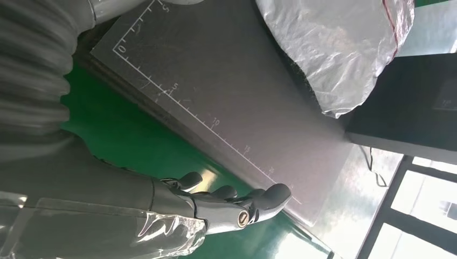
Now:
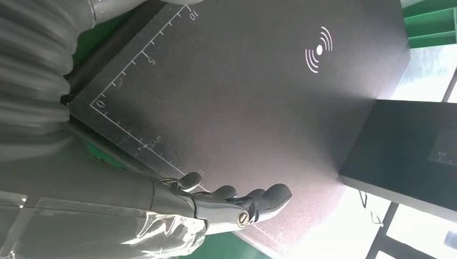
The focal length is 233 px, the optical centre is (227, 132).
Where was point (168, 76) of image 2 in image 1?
[182, 25]
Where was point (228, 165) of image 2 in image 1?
[241, 116]
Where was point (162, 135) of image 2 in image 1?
[179, 82]
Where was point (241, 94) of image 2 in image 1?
[250, 46]
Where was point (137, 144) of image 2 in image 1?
[157, 90]
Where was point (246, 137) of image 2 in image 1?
[256, 89]
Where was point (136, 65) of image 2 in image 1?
[152, 12]
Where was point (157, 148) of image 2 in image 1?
[175, 95]
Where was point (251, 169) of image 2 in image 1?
[262, 121]
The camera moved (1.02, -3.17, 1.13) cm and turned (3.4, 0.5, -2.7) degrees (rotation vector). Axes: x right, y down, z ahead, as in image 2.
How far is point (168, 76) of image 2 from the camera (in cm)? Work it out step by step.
In image 1: (182, 25)
Lens distortion: small
With the camera's turn undone = (182, 25) rotated by (-3.4, -0.5, 2.7) degrees = (186, 39)
Parallax in y = 39 - 76 = -37 px
Pixels from centre = 39 - 132 = -93 px
Depth = (focal length * move down - pixels from centre * move ahead) / parallax = (233 * (-3.17) - (-93) * 1.13) / (-37) = (-738.61 - (-105.09)) / (-37) = -633.52 / (-37) = 17.1 cm
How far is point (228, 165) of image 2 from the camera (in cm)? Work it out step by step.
In image 1: (241, 116)
Lens distortion: small
With the camera's turn undone = (241, 116) rotated by (-3.4, -0.5, 2.7) degrees = (239, 130)
Parallax in y = 130 - 165 = -35 px
Pixels from centre = 130 - 132 = -2 px
Depth = (focal length * move down - pixels from centre * move ahead) / parallax = (233 * (-3.17) - (-2) * 1.13) / (-35) = (-738.61 - (-2.26)) / (-35) = -736.35 / (-35) = 21.0 cm
